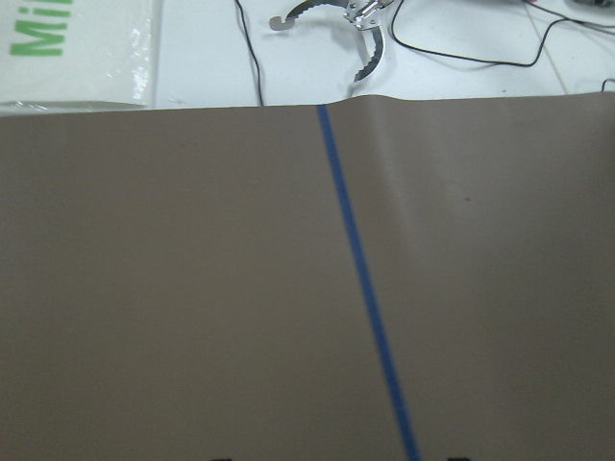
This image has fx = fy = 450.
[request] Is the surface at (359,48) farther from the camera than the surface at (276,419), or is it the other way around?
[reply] surface at (359,48)
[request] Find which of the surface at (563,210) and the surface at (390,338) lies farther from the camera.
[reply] surface at (563,210)
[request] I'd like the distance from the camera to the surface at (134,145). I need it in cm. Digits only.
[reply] 41.1
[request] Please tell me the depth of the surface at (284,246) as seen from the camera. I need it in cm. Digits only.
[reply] 38.3
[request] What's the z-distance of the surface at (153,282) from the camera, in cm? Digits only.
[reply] 36.3
